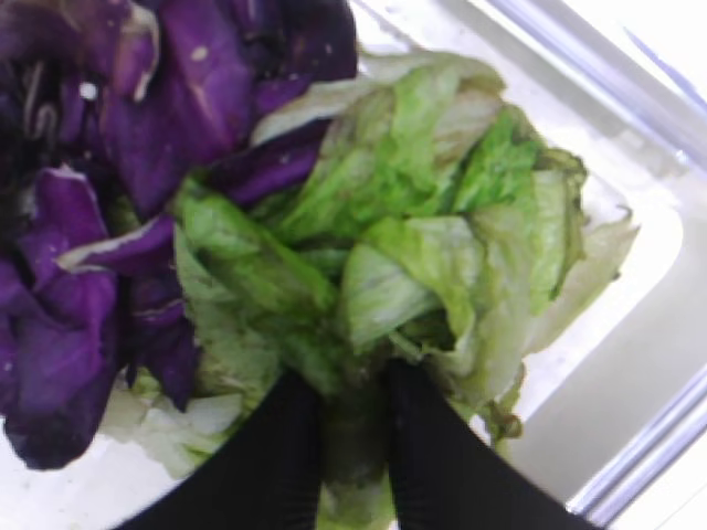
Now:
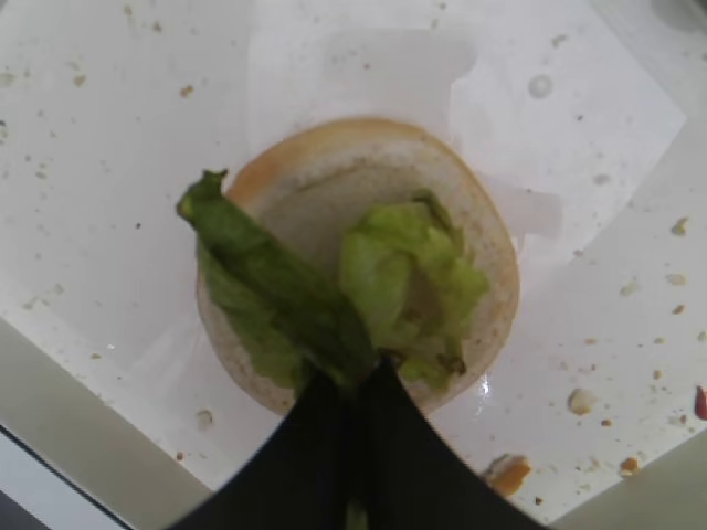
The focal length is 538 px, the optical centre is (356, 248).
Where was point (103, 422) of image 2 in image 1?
out of view
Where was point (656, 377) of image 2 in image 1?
out of view
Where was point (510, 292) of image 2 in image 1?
out of view
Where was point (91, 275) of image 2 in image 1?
out of view
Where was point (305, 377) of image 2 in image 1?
on the gripper
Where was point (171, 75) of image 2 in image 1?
out of view
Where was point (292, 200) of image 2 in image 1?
out of view
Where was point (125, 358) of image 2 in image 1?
out of view
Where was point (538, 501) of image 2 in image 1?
out of view
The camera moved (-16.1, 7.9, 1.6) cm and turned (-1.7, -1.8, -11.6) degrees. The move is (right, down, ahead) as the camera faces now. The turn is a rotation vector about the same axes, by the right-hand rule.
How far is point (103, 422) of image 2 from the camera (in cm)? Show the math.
In image 1: out of view, so can't triangulate
Depth by eye: about 18.5 cm
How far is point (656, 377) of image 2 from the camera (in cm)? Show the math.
In image 1: out of view, so can't triangulate
Depth by eye: about 16.7 cm
